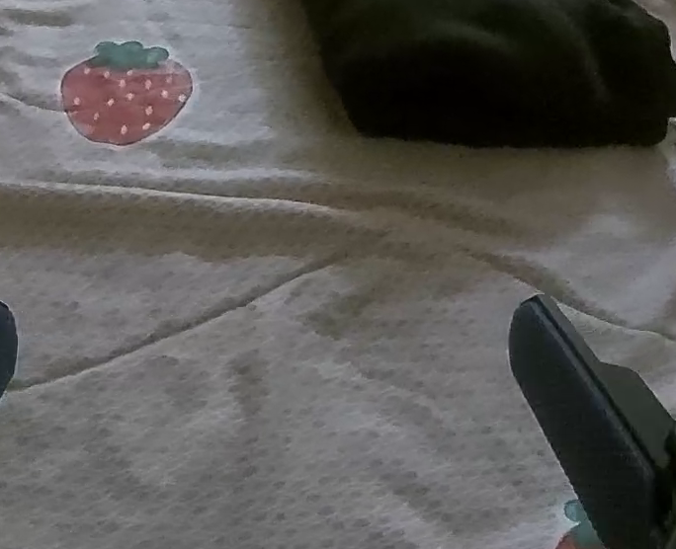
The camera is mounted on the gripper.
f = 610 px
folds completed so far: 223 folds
(1) Find the distance between the spot at pixel 64,417 and the camera. Tell me briefly.
Solution: Somewhere near 14.7 centimetres.
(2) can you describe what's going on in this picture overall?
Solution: a pale, wrinkled cloth with red strawberries printed on it fills most of the view, and a dark, soft-looking bundle sits on it near the top right. dark gripper fingers poke in from the left and right edges, and nothing is being held between them.
(3) distance from the spot at pixel 234,435 to the strawberry-print bedsheet near 63,261? Tell me briefly.
Solution: Estimated: 7.5 centimetres.
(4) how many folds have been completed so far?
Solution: 223 folds have been completed so far.
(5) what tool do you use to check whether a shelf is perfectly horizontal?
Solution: a spirit level
(6) The strawberry-print bedsheet near 63,261 — depth? Tell me briefly.
Solution: 17.3 centimetres.
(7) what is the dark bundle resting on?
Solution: it's resting on a pale cloth with strawberries printed on it.
(8) Judge whether the point near 468,14 lies more than 50 centimetres away from the camera. Answer yes or no.
Solution: No
